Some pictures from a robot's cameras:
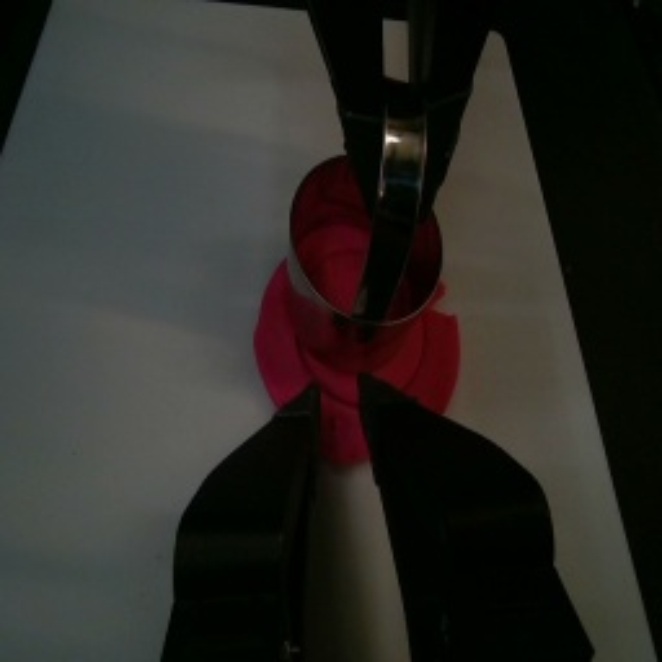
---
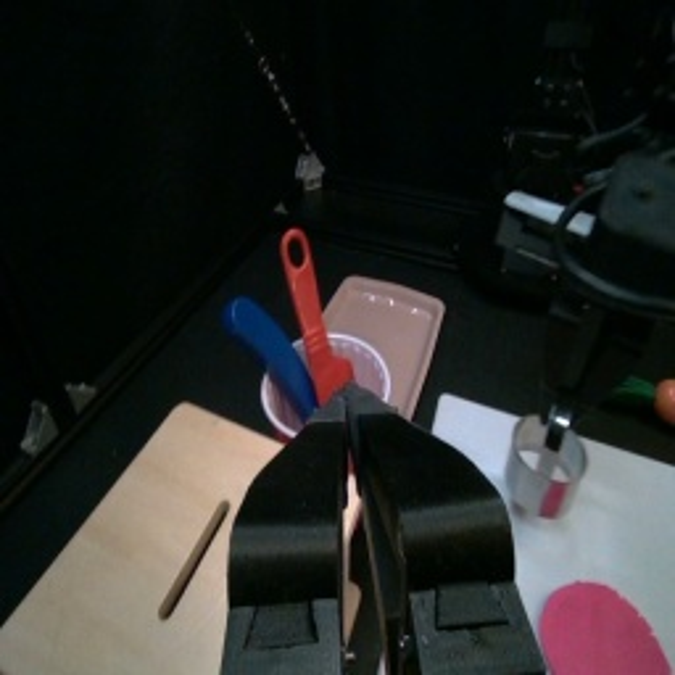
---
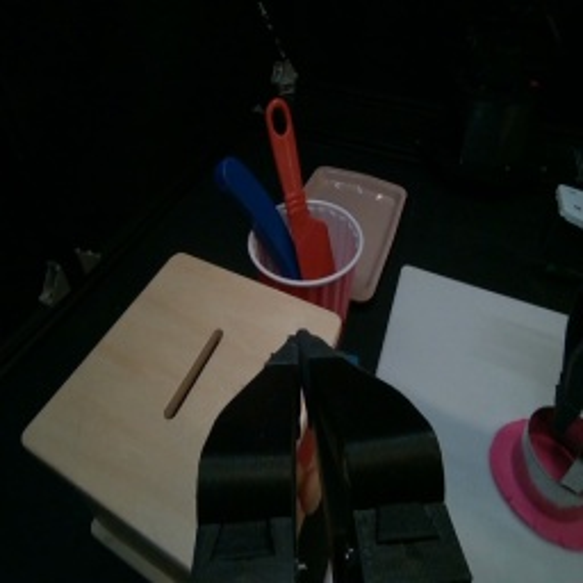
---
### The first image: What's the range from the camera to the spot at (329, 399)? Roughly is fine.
145 millimeters

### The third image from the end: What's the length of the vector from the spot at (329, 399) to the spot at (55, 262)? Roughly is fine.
127 millimeters

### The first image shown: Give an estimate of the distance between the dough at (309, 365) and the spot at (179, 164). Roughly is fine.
106 millimeters

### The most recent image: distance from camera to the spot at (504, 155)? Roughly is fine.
525 millimeters

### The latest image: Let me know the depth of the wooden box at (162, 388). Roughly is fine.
220 millimeters

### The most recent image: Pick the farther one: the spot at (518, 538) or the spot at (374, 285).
the spot at (374, 285)

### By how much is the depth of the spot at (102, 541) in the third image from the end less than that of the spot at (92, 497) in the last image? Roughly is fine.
46 millimeters

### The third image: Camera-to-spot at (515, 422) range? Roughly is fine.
314 millimeters

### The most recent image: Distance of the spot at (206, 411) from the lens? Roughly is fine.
210 millimeters

